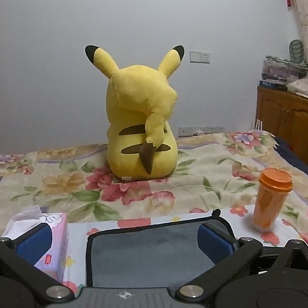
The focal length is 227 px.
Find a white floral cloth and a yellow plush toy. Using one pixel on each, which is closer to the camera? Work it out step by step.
White floral cloth: at (81, 230), depth ~ 49.4 cm
Yellow plush toy: at (142, 120), depth ~ 67.6 cm
Compare the depths: 49.4 < 67.6
Closer to the camera: white floral cloth
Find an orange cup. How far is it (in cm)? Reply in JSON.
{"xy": [271, 197], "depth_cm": 41.1}
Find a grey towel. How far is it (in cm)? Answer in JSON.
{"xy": [145, 251], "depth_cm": 42.0}
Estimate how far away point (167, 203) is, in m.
0.621
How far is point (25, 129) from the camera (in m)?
1.633
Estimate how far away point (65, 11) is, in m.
1.282
